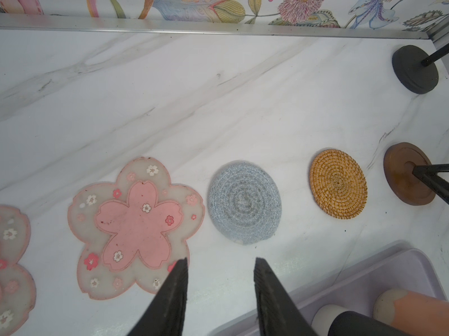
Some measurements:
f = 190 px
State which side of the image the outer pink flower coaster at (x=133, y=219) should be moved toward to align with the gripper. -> right
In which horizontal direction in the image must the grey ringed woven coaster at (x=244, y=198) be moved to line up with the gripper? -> left
